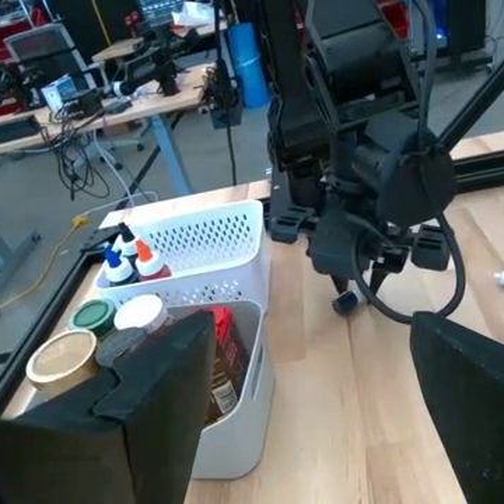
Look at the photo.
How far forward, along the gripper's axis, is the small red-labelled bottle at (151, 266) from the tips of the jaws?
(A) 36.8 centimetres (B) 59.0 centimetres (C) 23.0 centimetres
A
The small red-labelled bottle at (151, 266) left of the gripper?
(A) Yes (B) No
A
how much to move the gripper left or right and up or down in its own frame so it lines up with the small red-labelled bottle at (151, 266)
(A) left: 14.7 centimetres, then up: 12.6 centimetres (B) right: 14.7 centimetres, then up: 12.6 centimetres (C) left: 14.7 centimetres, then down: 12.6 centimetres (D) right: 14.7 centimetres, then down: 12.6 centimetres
C
